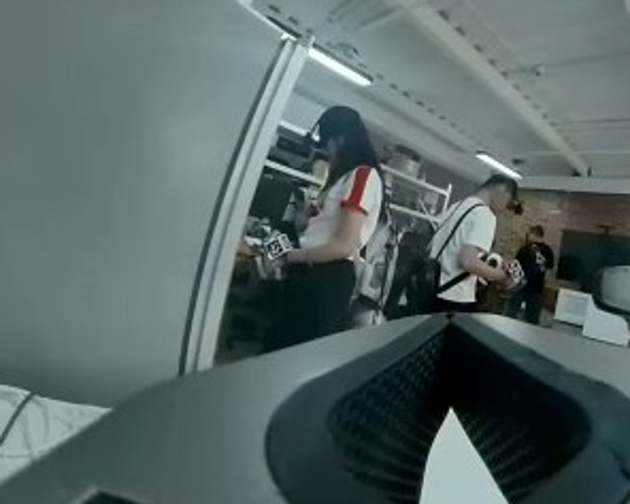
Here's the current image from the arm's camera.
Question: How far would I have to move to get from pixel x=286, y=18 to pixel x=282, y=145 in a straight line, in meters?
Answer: around 1.408m

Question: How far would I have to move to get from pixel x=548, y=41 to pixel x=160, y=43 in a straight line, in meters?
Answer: around 2.651m

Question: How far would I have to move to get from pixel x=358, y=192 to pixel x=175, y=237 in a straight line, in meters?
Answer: around 0.777m

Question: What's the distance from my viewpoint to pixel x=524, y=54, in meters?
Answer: around 1.968m

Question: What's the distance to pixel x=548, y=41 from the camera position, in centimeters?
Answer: around 167.1cm

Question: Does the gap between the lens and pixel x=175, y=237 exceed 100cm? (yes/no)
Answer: no

